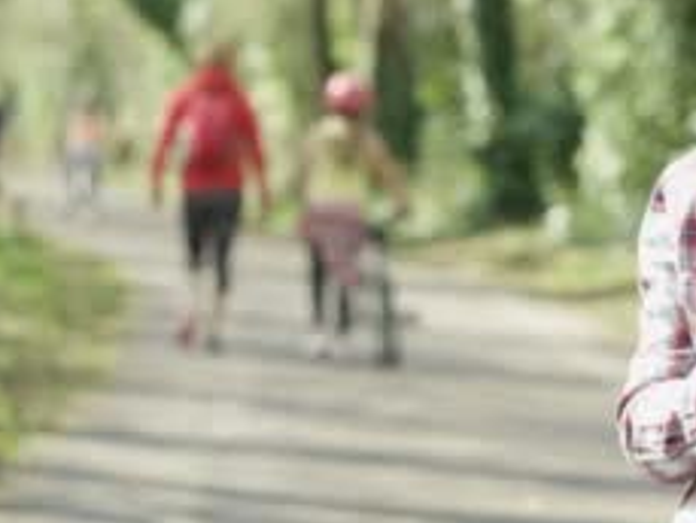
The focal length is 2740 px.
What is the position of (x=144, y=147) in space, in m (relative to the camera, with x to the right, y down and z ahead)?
(-4.56, -2.56, 61.78)

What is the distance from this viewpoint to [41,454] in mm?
13330

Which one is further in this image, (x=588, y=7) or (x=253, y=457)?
(x=588, y=7)

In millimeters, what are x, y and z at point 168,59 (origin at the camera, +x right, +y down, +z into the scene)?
(-3106, -3508, 47798)

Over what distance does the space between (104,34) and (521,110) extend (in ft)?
137

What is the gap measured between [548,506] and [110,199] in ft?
133

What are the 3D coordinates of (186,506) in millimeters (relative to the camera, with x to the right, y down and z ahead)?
(-675, 1027, 11546)

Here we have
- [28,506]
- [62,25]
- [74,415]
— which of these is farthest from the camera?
[62,25]

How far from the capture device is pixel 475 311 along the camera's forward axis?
22.7 m

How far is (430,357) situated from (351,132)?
2.53 metres

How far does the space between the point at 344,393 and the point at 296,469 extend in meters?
3.13

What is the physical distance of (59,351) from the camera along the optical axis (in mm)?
18844

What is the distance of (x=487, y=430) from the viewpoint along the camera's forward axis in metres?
14.3

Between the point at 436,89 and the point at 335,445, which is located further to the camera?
the point at 436,89

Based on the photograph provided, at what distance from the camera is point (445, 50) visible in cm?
3937

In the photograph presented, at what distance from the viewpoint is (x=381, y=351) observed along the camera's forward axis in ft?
56.8

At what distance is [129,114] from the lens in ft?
223

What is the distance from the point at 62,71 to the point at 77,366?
61.1m

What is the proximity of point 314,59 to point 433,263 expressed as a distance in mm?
9747

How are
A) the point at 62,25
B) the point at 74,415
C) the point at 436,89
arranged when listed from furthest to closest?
the point at 62,25 → the point at 436,89 → the point at 74,415

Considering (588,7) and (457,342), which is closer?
(457,342)

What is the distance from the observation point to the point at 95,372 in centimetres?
1741

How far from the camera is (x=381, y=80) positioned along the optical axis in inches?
1418
